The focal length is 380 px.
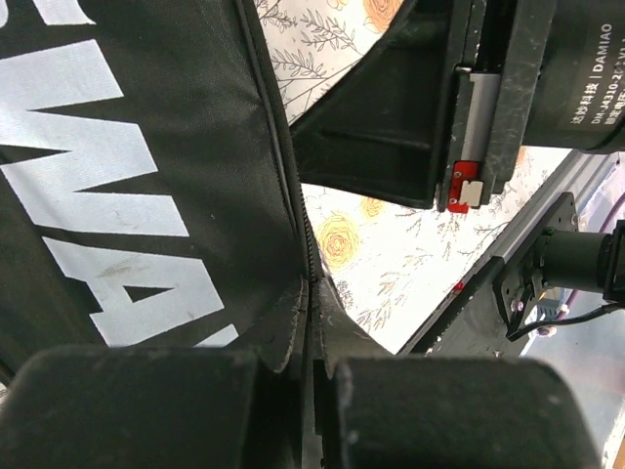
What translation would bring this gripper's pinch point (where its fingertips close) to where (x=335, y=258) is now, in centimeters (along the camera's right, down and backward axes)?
(1.6, -0.6, -10.2)

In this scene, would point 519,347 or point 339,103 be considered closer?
point 339,103

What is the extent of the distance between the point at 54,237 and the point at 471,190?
16.2 centimetres

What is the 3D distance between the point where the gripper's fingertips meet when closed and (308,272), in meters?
0.006

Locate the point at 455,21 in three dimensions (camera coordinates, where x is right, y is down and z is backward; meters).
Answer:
(0.045, -0.068, -0.119)

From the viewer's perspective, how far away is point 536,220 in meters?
0.429

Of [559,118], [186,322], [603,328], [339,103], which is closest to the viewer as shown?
[559,118]

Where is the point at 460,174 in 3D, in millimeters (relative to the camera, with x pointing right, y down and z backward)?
(53, -23, -136)

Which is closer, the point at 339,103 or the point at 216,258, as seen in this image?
the point at 339,103

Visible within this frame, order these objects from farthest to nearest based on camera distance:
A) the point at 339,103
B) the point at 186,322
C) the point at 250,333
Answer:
the point at 186,322 > the point at 339,103 > the point at 250,333

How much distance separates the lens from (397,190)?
0.507ft

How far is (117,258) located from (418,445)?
164 millimetres

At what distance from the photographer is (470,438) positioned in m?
0.029

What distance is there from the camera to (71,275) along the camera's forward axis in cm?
15.6

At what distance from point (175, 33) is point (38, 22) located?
0.157 ft

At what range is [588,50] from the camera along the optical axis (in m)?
0.117

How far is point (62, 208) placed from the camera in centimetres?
15.2

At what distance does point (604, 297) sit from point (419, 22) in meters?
0.359

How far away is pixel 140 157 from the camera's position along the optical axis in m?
0.162

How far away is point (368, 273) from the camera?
0.890 feet

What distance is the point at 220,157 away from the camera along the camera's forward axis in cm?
17.5

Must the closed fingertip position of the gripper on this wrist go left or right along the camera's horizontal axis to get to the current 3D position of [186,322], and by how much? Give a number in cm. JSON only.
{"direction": "left", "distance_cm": 5.9}

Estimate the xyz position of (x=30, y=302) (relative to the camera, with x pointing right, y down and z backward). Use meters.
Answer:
(-0.111, 0.025, -0.147)

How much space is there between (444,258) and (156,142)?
0.250 m

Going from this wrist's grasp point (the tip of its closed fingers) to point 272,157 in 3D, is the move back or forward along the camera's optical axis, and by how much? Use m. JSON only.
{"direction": "forward", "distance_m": 0.025}

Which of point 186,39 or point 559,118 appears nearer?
point 559,118

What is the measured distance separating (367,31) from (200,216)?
0.177 meters
